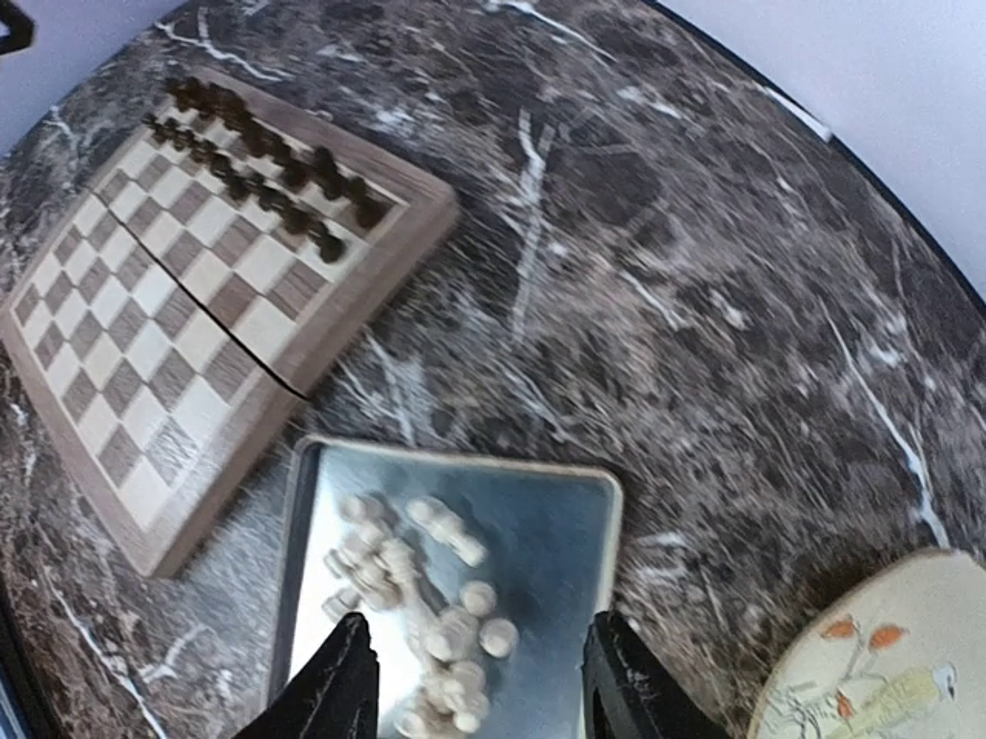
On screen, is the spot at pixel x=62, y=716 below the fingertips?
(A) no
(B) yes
B
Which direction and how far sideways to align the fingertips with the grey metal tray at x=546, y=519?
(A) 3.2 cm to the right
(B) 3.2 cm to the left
A
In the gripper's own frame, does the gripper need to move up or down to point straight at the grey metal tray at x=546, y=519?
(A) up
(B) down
B
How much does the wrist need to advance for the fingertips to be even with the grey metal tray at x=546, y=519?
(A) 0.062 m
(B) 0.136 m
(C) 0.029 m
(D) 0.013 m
B
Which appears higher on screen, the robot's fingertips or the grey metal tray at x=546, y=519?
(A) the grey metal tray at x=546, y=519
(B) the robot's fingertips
A
